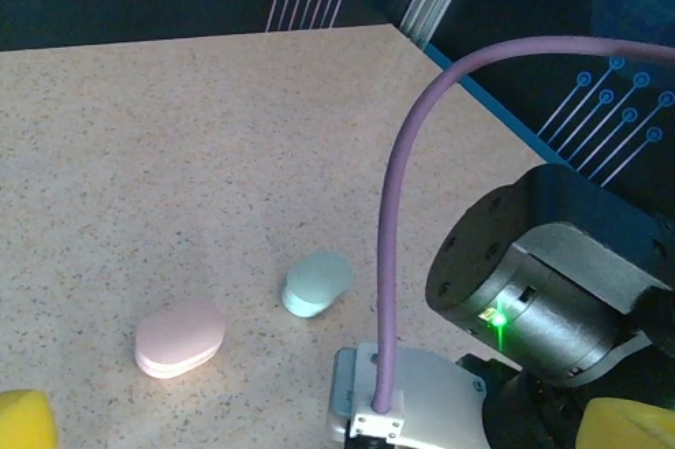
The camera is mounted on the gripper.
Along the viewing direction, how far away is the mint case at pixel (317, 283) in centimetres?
39.9

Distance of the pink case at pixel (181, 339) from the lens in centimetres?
33.1

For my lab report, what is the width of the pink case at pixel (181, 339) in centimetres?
4.2

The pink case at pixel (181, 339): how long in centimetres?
6.0

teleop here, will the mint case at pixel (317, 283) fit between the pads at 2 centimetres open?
nope

